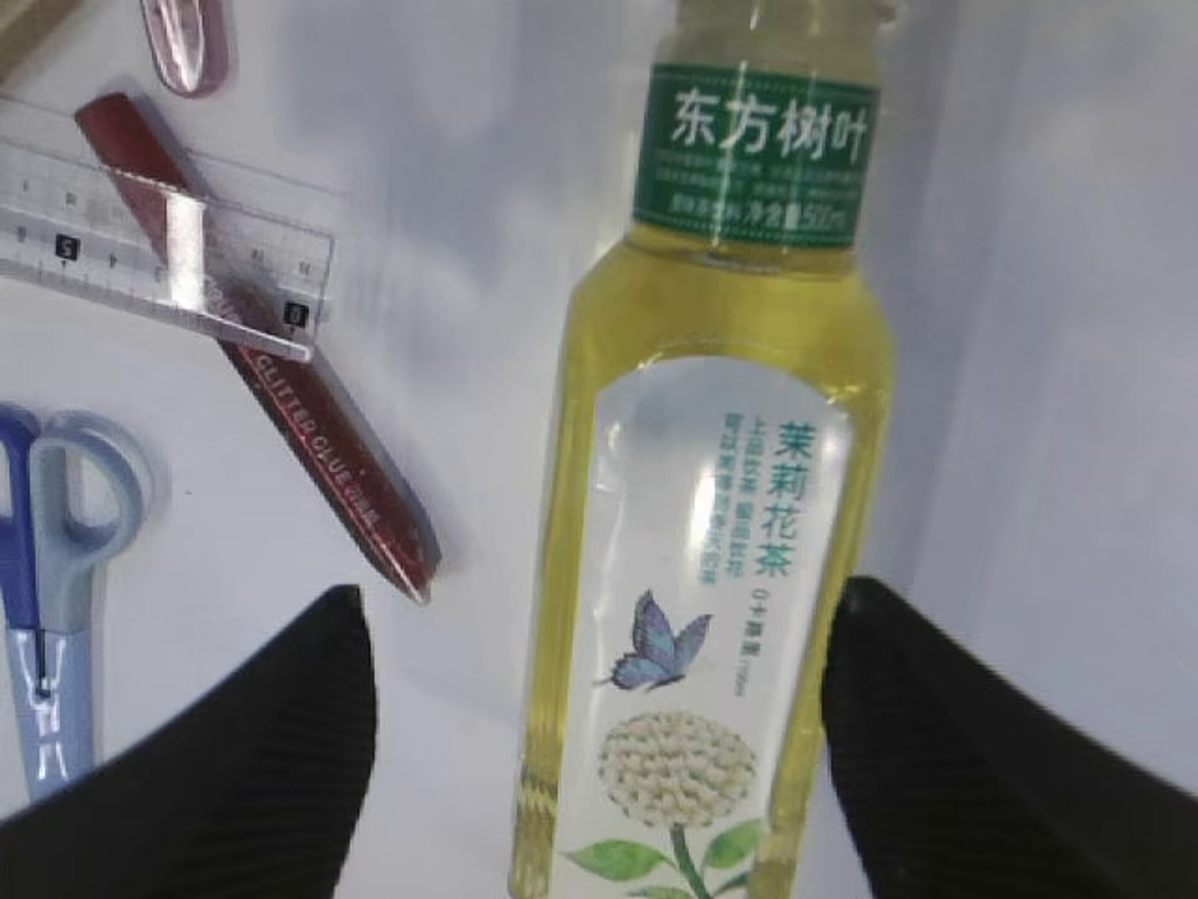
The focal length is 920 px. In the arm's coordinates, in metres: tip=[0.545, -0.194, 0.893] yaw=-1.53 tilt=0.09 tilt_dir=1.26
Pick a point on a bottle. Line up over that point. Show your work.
Bottle: at (721, 487)
Going straight down, the gripper lands at: (609, 477)
Error right in the picture ~ 0.019 m
Error up in the picture ~ 0.000 m
Picture right, in the arm's axes = (cos(yaw), sin(yaw)) = (cos(-1.53), sin(-1.53)) = (0.041, -0.999)
Picture up, in the arm's axes = (-sin(yaw), cos(yaw)) = (0.999, 0.041)
Move = error right * picture right + error up * picture up = 0.019 * (0.041, -0.999) + 0.000 * (0.999, 0.041) = (0.001, -0.019) m
Target = tip + move = (0.545, -0.194) + (0.001, -0.019) = (0.546, -0.213) m
Length of the move = sqrt(0.001**2 + (-0.019)**2) = 0.019 m
Lined up before moving (within 0.02 m)? 0.019 < 0.02, so yes
